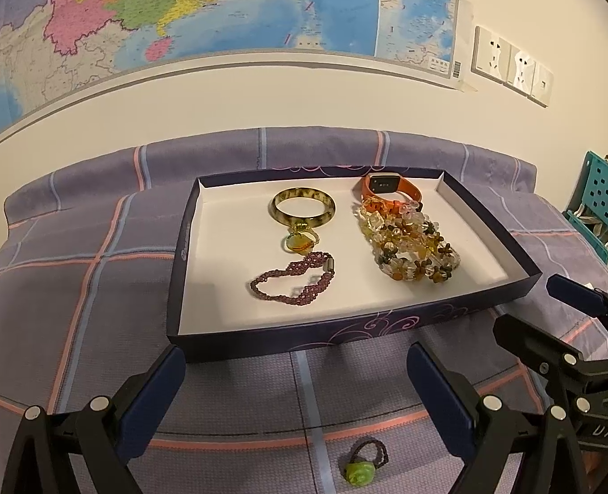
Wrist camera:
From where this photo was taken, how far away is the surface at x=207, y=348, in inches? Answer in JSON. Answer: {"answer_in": 5.4}
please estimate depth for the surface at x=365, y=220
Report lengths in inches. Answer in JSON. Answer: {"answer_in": 10.2}
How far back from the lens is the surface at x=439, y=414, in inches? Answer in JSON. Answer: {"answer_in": 2.7}
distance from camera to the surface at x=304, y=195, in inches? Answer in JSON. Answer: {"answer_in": 11.3}
